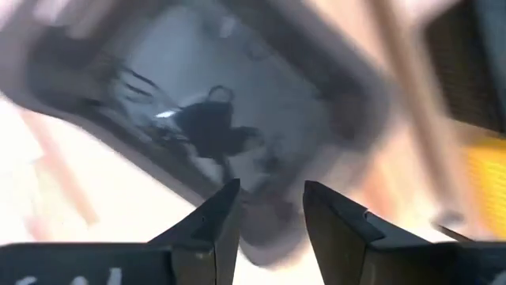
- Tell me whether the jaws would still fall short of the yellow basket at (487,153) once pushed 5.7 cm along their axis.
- Yes
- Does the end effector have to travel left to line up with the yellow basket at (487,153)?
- No
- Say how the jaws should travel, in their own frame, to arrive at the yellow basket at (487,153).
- Right by 19.7 cm / down by 3.1 cm / forward by 11.2 cm
